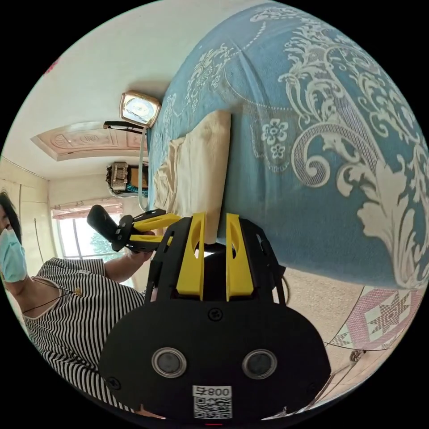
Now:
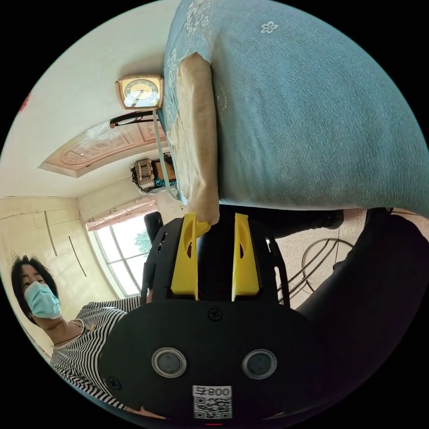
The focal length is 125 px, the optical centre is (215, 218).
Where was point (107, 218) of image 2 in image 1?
[72, 210]
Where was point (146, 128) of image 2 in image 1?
[133, 136]
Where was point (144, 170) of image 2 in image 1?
[119, 173]
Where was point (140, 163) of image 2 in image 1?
[117, 165]
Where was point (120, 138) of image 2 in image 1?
[107, 138]
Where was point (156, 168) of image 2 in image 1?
[130, 174]
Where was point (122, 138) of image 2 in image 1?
[109, 138]
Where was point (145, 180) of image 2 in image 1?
[118, 183]
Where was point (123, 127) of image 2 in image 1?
[114, 130]
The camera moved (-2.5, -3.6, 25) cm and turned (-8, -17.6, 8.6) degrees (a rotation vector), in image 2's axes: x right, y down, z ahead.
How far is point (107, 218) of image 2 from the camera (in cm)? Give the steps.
Same point in image 1: (72, 210)
Lens distortion: too large to triangulate
Estimated depth ≈ 238.7 cm
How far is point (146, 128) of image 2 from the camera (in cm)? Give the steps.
Same point in image 1: (133, 136)
Lens distortion: too large to triangulate
Estimated depth ≈ 115.2 cm
